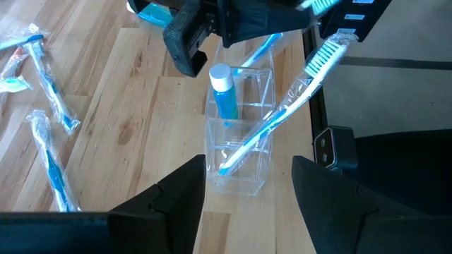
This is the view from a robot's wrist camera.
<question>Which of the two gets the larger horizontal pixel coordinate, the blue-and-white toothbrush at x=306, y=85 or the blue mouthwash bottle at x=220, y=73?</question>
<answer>The blue-and-white toothbrush</answer>
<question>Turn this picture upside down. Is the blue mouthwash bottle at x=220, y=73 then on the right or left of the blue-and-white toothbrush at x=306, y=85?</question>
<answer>Right</answer>
